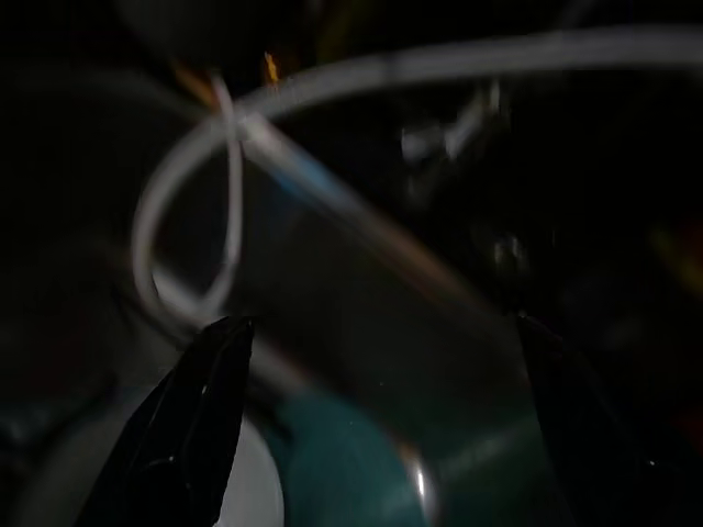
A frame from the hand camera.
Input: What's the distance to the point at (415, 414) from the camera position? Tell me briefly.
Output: Looking through the camera, the point at (415, 414) is about 433 mm away.
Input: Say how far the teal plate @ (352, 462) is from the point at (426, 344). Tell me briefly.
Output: Between the teal plate @ (352, 462) and the point at (426, 344), the distance is 137 mm.
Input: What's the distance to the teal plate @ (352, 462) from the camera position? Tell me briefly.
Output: From the lens, the teal plate @ (352, 462) is about 422 mm away.
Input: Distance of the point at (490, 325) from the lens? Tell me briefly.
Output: The depth of the point at (490, 325) is 387 mm.
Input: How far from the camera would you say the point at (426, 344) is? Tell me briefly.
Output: The z-distance from the camera to the point at (426, 344) is 403 mm.
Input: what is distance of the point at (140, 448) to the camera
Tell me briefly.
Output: The estimated depth of the point at (140, 448) from the camera is 67 mm.
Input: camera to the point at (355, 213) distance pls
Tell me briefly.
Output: The camera is separated from the point at (355, 213) by 376 mm.
